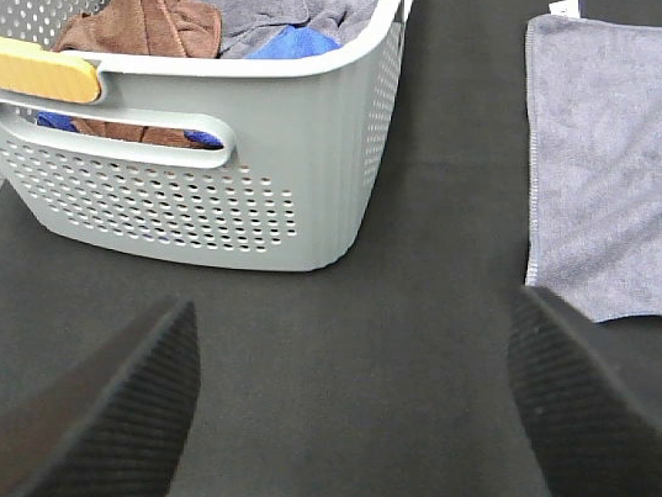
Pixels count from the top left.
Query: TCP to the brown cloth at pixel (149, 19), side/vertical/depth components? I need it in metres.
Result: Go 0.149 m to the left, 0.016 m up and 0.387 m forward.
Query: What is the separation between the fingertips and the pale grey perforated plastic basket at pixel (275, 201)? I need it in metres.
Result: Approximately 0.216 m.
